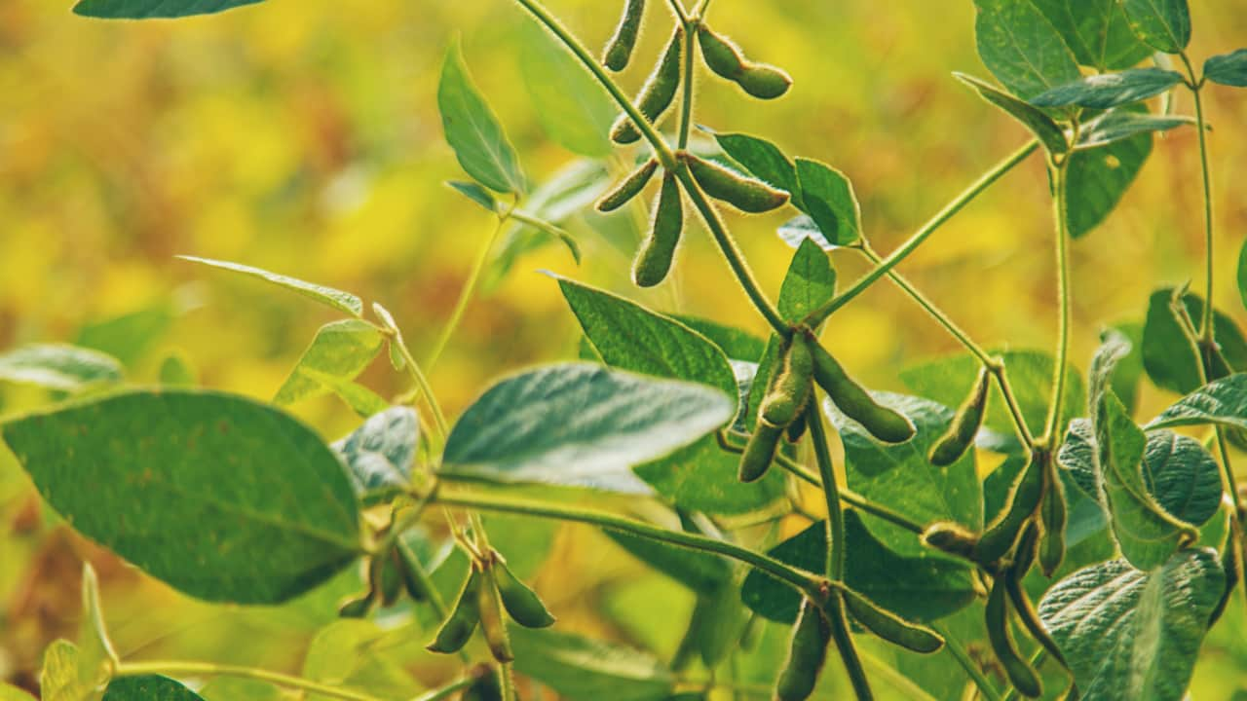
Q: What's the z-distance of the fuzzy soybean pod at (655, 92) from the camera? Answer in a sentence.
A: In camera coordinates, the fuzzy soybean pod at (655, 92) has a depth of 587mm.
Q: Is the plant stem at (922, 234) farther from the camera than the leaf at (580, 425), or is it the other way around? Answer in a sentence.
A: For the plant stem at (922, 234) versus the leaf at (580, 425), the deeper object is the plant stem.
Q: How wide is the fuzzy soybean pod at (655, 92) from the gripper's point of view? Answer in a sentence.
A: The span of the fuzzy soybean pod at (655, 92) from edge to edge is 12mm.
Q: How long does the leaf at (580, 425) measure from end to end? Answer in a sentence.
A: Based on the photo, the length of the leaf at (580, 425) is estimated at 78mm.
Q: What length does the fuzzy soybean pod at (655, 92) have? Answer in a sentence.
A: Measured along its longest side, the fuzzy soybean pod at (655, 92) is about 44mm.
